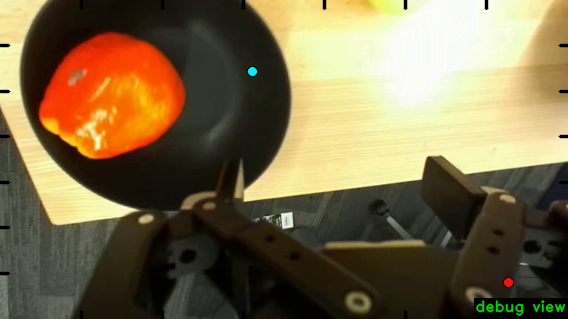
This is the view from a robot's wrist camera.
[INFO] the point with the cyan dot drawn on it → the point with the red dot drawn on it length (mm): 229
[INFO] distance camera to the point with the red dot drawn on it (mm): 71
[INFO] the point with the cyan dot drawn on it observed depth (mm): 263
